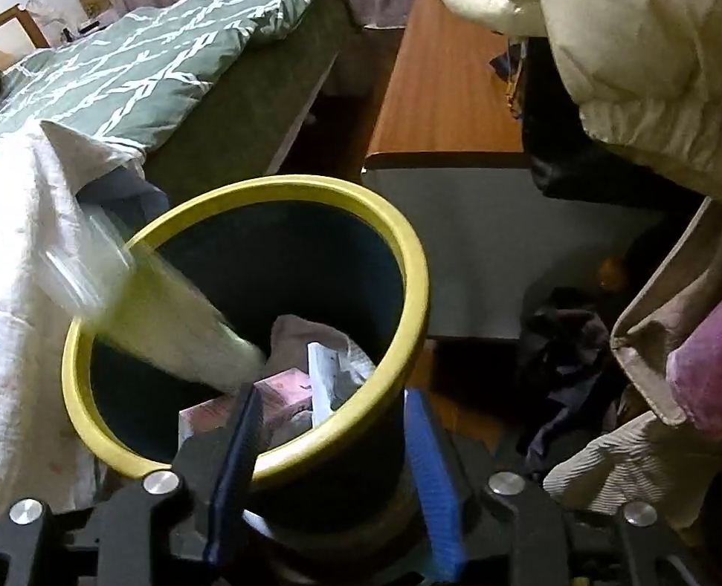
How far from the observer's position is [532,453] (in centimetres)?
55.1

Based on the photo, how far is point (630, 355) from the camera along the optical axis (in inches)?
9.31

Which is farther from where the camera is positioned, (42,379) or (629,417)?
(629,417)

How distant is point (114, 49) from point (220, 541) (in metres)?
1.99

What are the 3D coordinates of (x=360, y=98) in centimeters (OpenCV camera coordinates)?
(0.5, -92.5, 203.9)

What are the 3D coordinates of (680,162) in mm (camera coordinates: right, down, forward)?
(113, -45, 127)

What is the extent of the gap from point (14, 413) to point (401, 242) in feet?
0.79

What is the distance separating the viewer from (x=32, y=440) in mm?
192

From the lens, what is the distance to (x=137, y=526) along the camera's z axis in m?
0.06

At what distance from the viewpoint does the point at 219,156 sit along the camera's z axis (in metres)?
0.99

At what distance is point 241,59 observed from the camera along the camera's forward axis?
1057 millimetres

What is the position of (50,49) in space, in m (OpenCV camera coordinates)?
(-1.806, -1.441, 1.942)

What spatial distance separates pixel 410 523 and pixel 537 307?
397mm

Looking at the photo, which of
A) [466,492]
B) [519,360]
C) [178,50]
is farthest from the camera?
[178,50]

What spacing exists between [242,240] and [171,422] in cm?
15.3

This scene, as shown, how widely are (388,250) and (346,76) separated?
7.263ft

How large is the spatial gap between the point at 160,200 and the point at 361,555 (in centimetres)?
50.5

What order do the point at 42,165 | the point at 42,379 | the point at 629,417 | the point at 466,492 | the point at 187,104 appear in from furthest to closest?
the point at 187,104 → the point at 629,417 → the point at 42,165 → the point at 42,379 → the point at 466,492

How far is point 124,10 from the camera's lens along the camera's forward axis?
99.41 inches

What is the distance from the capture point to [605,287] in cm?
39.4

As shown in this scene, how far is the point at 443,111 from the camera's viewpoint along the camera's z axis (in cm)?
60.1

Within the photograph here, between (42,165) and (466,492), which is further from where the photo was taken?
(42,165)

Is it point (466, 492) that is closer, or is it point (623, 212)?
point (466, 492)
